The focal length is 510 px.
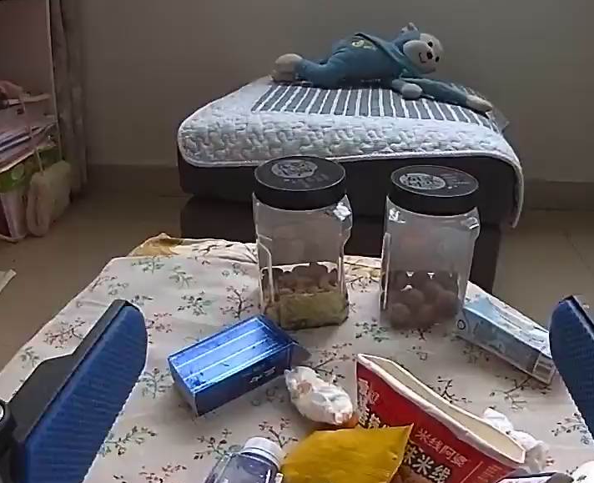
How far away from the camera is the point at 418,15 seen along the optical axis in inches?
47.89

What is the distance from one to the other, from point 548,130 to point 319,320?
3.585 feet

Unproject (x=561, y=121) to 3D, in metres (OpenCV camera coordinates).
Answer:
(0.746, -0.325, 1.292)

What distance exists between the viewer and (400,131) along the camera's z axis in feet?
2.579

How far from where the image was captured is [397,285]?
528 millimetres

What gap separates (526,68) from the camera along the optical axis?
4.065ft

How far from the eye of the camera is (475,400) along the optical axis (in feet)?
1.467

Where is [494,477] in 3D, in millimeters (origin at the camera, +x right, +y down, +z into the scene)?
(124, 160, 297)

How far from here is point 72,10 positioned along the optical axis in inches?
49.89

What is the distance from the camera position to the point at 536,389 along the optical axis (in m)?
0.448

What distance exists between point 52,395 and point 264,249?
43.3 cm

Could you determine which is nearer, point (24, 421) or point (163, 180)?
point (24, 421)

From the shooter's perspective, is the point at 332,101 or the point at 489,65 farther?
the point at 489,65

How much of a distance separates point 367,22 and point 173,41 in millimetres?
540

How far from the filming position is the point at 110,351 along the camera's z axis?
10.1cm

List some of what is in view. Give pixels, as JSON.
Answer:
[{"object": "table", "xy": [83, 317]}]

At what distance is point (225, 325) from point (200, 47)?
1003mm

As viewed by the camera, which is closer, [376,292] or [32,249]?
[376,292]
